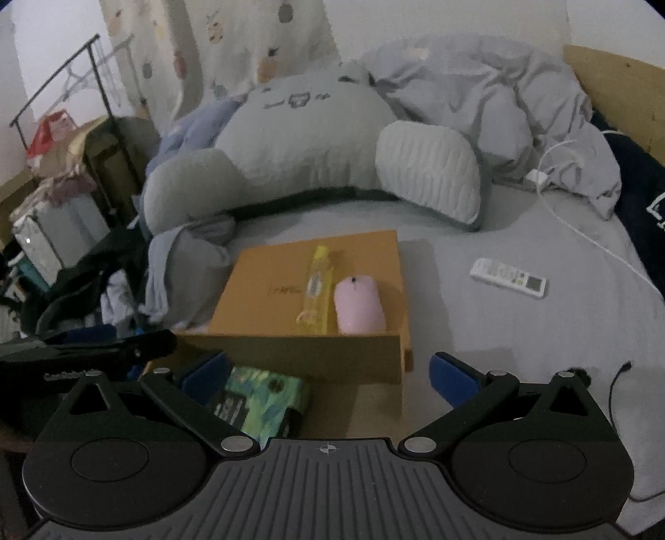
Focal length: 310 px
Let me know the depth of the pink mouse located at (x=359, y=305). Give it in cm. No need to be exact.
37 cm.
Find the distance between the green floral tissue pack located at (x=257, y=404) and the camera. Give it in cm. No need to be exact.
32 cm.
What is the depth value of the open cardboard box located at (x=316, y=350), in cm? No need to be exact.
32 cm.
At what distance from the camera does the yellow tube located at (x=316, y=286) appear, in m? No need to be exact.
0.41 m.
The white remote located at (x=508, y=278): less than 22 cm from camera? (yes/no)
No.
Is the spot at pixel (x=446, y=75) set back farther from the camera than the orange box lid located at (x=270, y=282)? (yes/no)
Yes.
